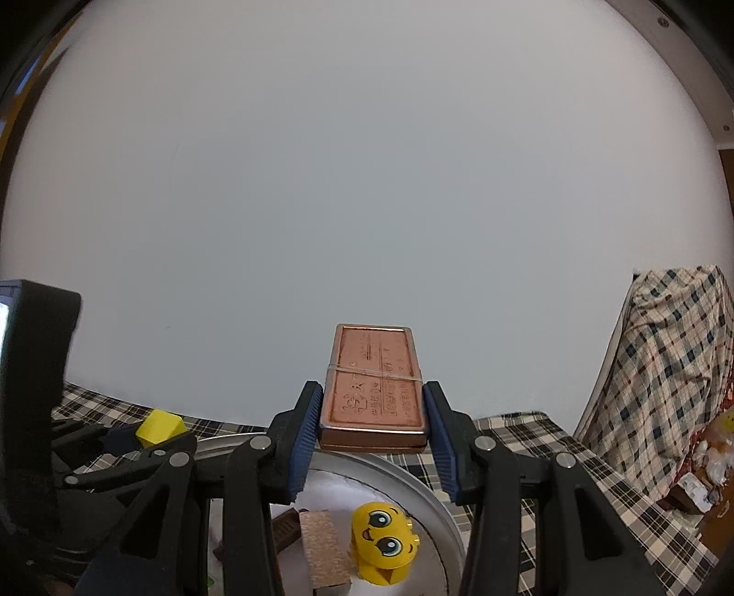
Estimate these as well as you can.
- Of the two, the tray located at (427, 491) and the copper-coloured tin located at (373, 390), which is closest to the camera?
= copper-coloured tin
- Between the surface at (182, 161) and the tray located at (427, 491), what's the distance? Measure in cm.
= 48.5
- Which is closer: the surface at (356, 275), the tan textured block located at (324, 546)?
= tan textured block located at (324, 546)
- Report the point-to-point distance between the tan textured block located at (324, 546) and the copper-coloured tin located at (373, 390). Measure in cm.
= 13.6
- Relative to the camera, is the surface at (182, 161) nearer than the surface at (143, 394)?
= Yes
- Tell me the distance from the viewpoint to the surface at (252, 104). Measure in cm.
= 28.0
